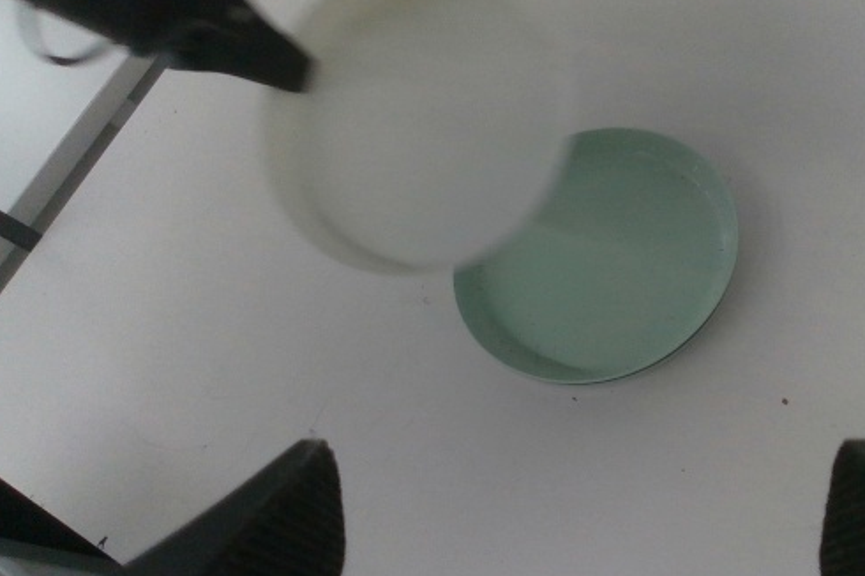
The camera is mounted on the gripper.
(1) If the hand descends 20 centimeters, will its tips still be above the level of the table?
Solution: Yes.
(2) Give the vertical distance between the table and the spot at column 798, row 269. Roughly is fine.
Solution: 0 centimeters.
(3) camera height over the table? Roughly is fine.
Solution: 45 centimeters.
